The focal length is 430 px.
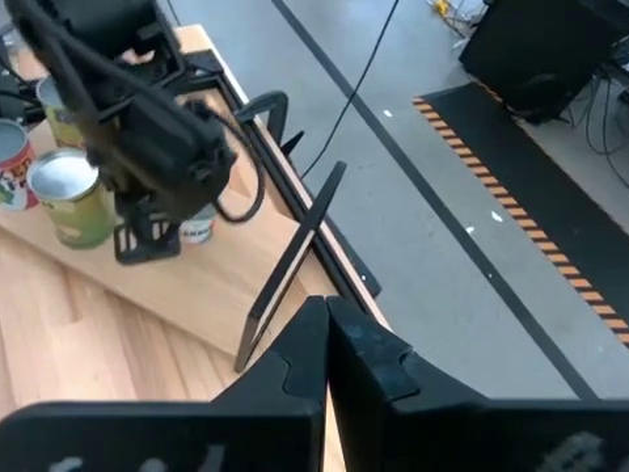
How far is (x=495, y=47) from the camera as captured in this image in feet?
7.76

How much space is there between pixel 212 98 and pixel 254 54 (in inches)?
67.05

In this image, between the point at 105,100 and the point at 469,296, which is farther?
the point at 469,296

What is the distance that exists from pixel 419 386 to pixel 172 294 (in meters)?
0.45

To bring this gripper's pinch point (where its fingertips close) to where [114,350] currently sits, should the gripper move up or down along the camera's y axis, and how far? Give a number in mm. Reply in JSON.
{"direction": "down", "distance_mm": 112}

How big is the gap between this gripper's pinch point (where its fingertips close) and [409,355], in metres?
0.04

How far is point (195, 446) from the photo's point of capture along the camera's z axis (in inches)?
1.41

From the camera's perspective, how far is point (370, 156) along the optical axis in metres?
2.00

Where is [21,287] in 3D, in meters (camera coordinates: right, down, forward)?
(-0.348, 0.062, 0.484)

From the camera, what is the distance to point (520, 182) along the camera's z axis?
6.938 feet

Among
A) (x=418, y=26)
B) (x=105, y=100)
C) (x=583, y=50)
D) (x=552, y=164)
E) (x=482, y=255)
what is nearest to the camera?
(x=105, y=100)

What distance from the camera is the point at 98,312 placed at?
490 mm

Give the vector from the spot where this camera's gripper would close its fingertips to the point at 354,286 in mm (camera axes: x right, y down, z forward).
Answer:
(49, 49, 468)

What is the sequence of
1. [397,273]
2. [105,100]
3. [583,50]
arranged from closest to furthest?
1. [105,100]
2. [397,273]
3. [583,50]

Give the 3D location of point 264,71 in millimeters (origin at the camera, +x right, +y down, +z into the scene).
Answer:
(-264, -851, 2202)

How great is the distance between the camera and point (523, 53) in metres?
2.26

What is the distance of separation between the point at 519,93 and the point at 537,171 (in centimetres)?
47.1

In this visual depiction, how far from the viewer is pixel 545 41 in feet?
7.06

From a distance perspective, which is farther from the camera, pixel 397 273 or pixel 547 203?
pixel 547 203

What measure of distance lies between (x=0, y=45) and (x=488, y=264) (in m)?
1.72

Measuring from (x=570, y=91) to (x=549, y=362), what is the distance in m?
1.36

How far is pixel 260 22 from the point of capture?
2432mm

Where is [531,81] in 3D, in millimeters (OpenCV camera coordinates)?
(1125, -802, 2289)

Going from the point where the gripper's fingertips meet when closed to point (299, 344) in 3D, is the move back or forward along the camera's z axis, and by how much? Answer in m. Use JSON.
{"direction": "back", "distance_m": 0.032}

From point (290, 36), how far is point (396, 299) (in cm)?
166.1

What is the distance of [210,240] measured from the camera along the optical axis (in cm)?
52.8
